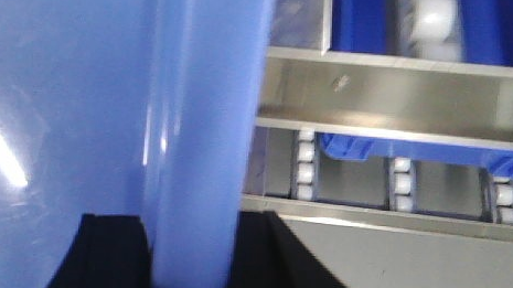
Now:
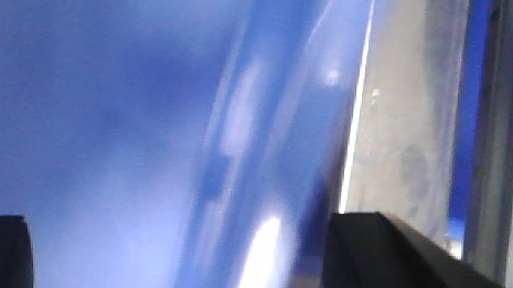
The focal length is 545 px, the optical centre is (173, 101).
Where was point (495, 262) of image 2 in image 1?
[412, 164]
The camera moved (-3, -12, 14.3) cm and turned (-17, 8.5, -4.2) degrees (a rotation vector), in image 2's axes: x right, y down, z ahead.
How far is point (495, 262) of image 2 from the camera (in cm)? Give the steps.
In image 1: (412, 164)
Lens distortion: small
Without the rotation = (412, 164) rotated by (17, -8.5, 4.2) degrees = (322, 16)
Parallax in y = 16 - 262 = -246 px
Pixels from centre = 16 - 101 = -85 px
Depth = (focal length * move down - pixels from centre * move ahead) / parallax = (545 * (-12) - (-85) * 14.3) / (-246) = (-6540 - (-1215.5)) / (-246) = -5324.5 / (-246) = 21.6 cm
